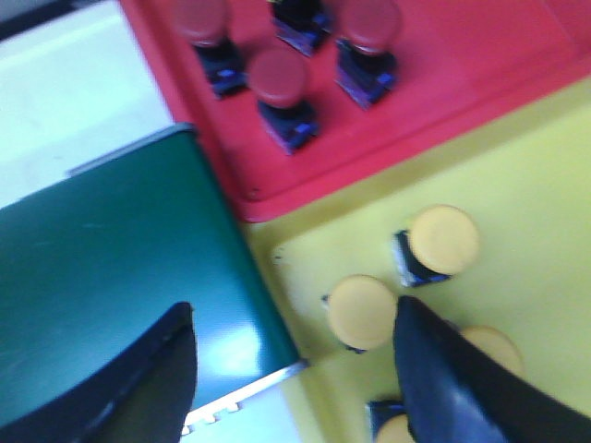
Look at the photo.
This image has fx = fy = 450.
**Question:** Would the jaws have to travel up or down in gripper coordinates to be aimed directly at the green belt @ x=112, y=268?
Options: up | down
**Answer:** down

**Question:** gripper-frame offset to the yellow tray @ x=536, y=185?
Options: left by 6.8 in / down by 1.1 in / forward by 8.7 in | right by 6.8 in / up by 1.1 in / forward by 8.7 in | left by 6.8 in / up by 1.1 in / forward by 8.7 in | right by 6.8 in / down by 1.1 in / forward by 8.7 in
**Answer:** right by 6.8 in / down by 1.1 in / forward by 8.7 in

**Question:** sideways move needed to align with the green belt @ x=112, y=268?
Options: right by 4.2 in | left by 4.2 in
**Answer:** left by 4.2 in

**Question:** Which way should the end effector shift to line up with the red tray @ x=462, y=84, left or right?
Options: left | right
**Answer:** right

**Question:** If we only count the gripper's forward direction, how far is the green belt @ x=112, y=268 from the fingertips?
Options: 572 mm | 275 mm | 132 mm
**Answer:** 132 mm

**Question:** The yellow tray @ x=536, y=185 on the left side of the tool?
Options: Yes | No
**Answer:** No

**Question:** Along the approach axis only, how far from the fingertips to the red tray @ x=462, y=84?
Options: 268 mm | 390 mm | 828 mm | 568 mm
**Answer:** 268 mm

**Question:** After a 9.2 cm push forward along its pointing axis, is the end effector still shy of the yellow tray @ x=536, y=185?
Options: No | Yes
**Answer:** Yes

